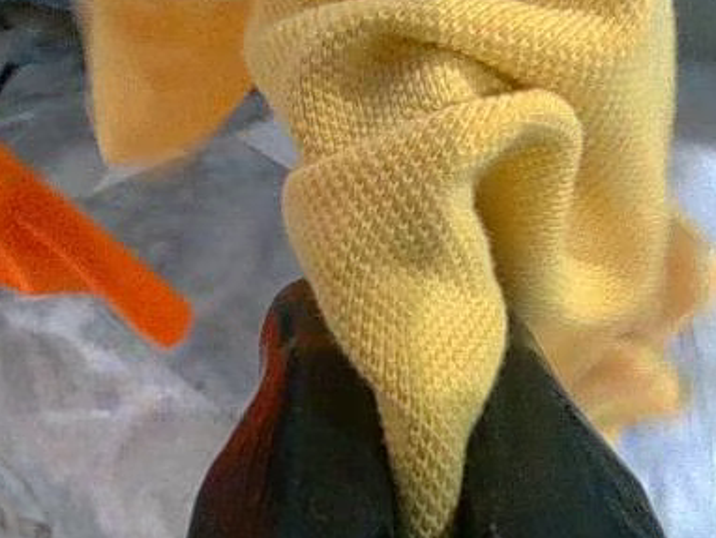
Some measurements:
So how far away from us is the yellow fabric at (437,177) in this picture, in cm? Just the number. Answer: 5.9
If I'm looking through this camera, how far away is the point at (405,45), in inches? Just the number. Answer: 2.6
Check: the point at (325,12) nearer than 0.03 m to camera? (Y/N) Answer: N
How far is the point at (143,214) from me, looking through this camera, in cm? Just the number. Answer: 96.7
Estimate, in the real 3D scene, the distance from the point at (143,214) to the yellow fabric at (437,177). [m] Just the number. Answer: 0.953
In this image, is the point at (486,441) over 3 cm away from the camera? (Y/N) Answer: Y
